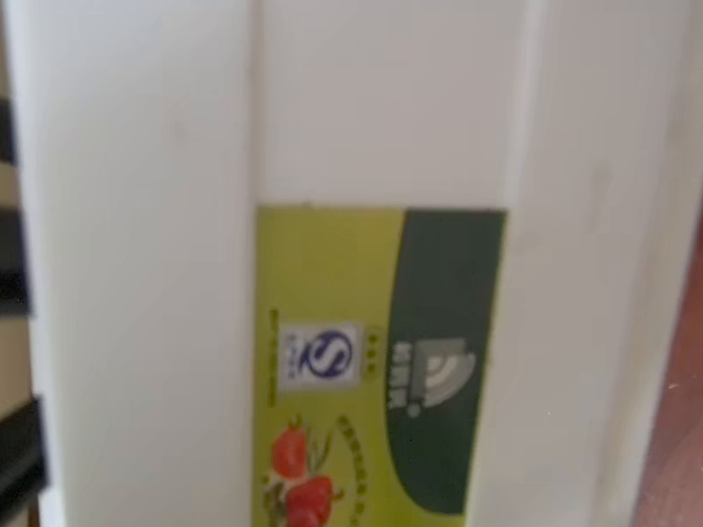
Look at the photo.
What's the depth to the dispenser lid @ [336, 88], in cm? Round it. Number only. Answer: 6
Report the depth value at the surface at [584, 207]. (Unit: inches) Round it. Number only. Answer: 3
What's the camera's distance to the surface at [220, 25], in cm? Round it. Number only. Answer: 6
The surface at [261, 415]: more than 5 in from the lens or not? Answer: no
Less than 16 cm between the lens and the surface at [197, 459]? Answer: yes
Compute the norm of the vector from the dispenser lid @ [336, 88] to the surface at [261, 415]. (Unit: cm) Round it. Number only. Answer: 3
